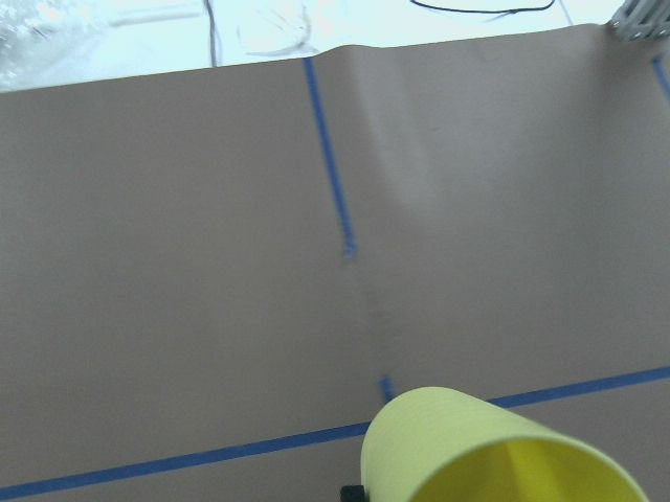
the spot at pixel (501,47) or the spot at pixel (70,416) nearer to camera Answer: spot at pixel (70,416)
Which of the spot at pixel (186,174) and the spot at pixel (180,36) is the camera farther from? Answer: spot at pixel (180,36)
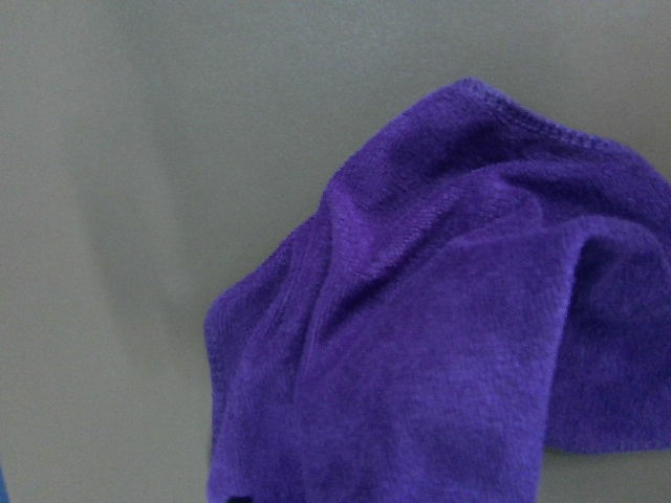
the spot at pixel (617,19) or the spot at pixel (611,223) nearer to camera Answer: spot at pixel (611,223)
